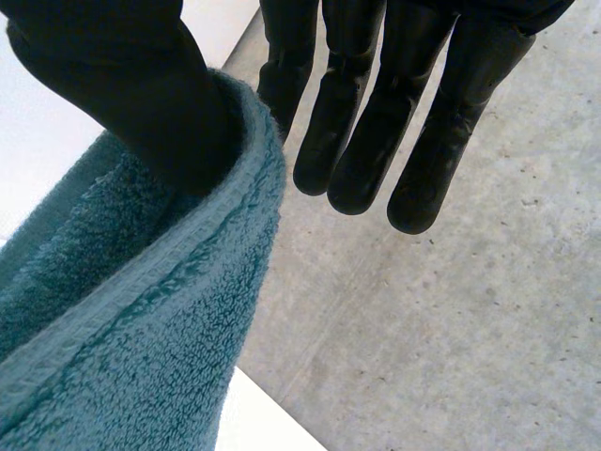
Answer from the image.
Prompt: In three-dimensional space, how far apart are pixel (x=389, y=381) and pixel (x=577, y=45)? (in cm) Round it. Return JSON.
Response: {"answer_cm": 68}

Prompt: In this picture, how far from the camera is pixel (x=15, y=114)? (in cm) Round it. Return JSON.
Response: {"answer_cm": 63}

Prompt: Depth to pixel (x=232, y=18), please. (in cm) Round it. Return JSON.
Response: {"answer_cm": 87}

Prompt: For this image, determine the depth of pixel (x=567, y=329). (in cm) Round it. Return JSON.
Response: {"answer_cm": 58}

